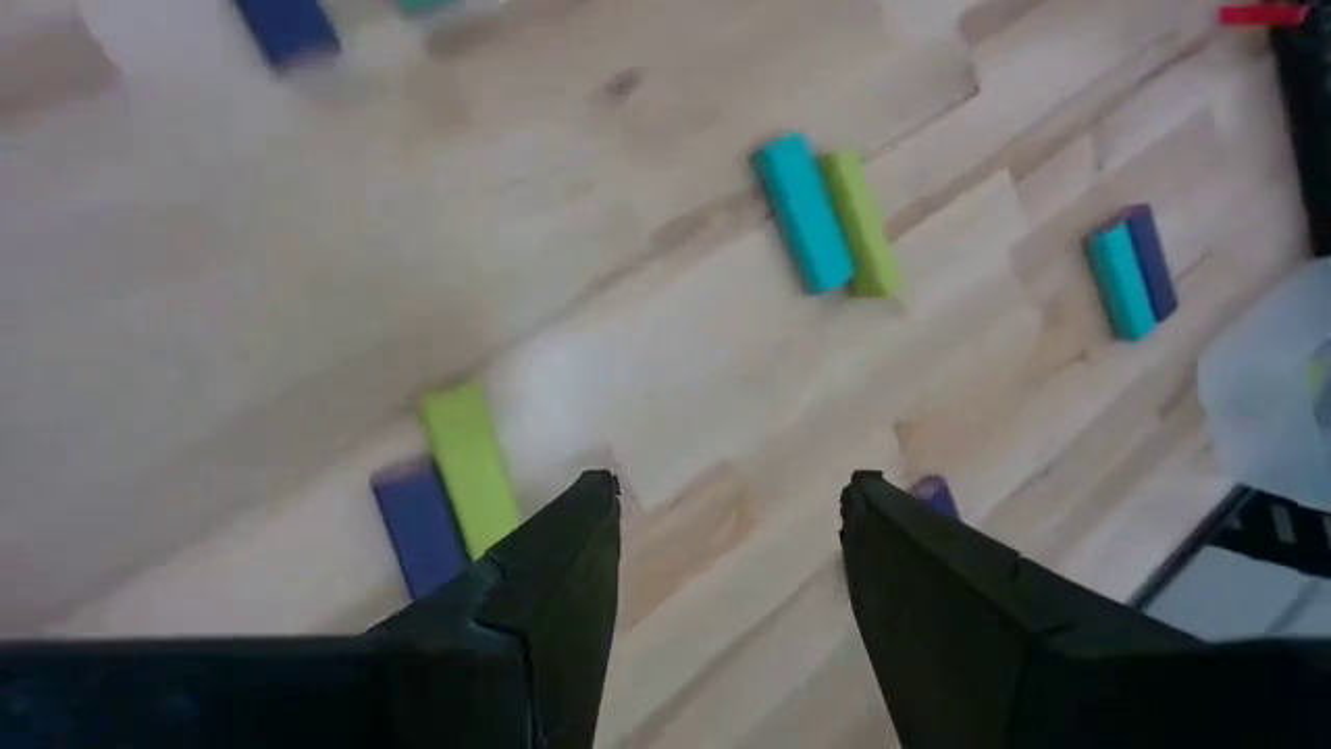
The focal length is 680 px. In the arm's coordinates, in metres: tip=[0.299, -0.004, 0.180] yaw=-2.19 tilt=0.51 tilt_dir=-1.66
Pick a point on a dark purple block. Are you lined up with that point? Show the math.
Dark purple block: at (1138, 219)
Where the gripper would land: (498, 385)
Gap right in the picture ≈ 0.393 m
Gap up in the picture ≈ 0.087 m
Picture right, in the arm's axes = (cos(yaw), sin(yaw)) = (cos(-2.19), sin(-2.19)) = (-0.580, -0.814)
Picture up, in the arm's axes = (-sin(yaw), cos(yaw)) = (0.814, -0.580)
Move = gap right * picture right + gap up * picture up = 0.393 * (-0.580, -0.814) + 0.087 * (0.814, -0.580) = (-0.157, -0.370) m
Target = tip + move = (0.299, -0.004) + (-0.157, -0.370) = (0.142, -0.374) m
Length of the move = sqrt((-0.157)^2 + (-0.370)^2) = 0.402 m
Lined up (within 0.02 m)? 0.402 >= 0.02, so no
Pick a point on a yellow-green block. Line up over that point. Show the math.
Yellow-green block: at (454, 412)
Where the gripper would land: (498, 385)
Gap right in the picture ≈ -0.020 m
Gap up in the picture ≈ -0.008 m
Picture right, in the arm's axes = (cos(yaw), sin(yaw)) = (cos(-2.19), sin(-2.19)) = (-0.580, -0.814)
Picture up, in the arm's axes = (-sin(yaw), cos(yaw)) = (0.814, -0.580)
Move = gap right * picture right + gap up * picture up = -0.020 * (-0.580, -0.814) + (-0.008) * (0.814, -0.580) = (0.005, 0.021) m
Target = tip + move = (0.299, -0.004) + (0.005, 0.021) = (0.304, 0.017) m
Length of the move = sqrt(0.005^2 + 0.021^2) = 0.022 m
Lined up before the move (within 0.02 m)? 0.022 >= 0.02, so no
